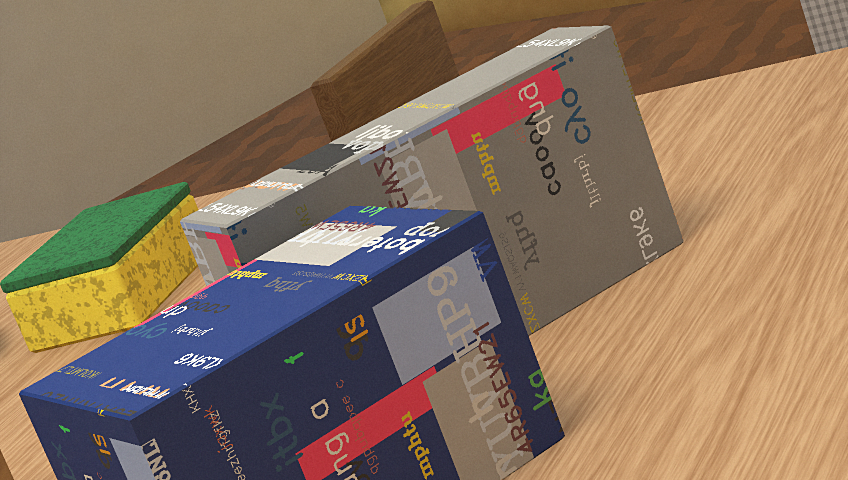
Range to point [805, 301]? No need to be exact. Answer: 0.65 meters
Range to point [619, 63]? No need to be exact. Answer: 0.72 meters
Range to the box at [317, 367]? No need to be exact. Answer: 0.56 meters
Range to the sponge at [103, 270]? No need to be exact. Answer: 0.89 meters
Range to point [655, 133]? No need to be exact. Answer: 0.89 meters
